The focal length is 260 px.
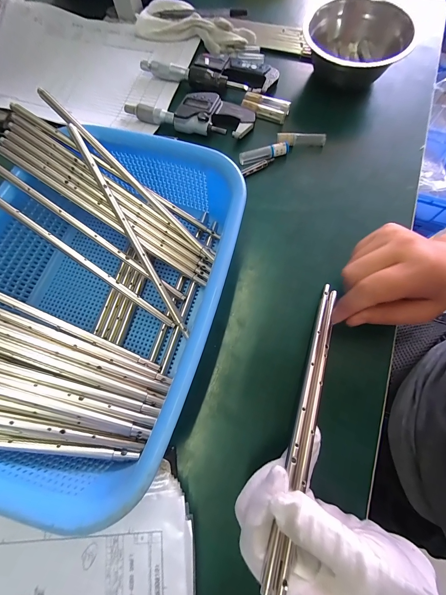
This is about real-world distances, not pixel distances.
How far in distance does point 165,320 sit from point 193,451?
0.115 m

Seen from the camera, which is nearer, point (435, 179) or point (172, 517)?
point (172, 517)

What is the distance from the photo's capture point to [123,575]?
19.0cm

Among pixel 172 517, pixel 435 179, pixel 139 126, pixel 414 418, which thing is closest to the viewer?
pixel 172 517

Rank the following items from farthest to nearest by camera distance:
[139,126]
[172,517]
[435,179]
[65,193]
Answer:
[435,179]
[139,126]
[65,193]
[172,517]

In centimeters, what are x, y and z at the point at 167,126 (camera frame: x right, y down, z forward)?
(-7.0, -21.4, 32.7)

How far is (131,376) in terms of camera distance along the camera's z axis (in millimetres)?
217

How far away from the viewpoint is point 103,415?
20.1 cm

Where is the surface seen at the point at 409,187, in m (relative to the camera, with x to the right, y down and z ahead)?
(0.209, -0.122, 0.296)

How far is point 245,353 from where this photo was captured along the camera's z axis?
0.811 ft

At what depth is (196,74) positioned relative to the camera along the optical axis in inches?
13.30

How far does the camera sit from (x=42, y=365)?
0.652 feet

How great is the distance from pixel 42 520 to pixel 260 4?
2.282 feet

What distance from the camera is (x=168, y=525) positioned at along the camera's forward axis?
0.199m

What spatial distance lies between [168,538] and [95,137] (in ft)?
1.116

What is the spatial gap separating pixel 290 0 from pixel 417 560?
0.694 m

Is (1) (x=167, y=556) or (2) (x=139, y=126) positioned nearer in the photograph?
(1) (x=167, y=556)

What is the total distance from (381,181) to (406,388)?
245 millimetres

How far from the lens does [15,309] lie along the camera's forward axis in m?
0.206

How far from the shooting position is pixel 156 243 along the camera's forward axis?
0.248 m

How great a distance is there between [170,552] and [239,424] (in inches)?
3.94

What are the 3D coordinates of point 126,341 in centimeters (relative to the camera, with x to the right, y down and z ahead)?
(-9.3, 4.3, 24.9)

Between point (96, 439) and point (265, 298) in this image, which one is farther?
point (265, 298)
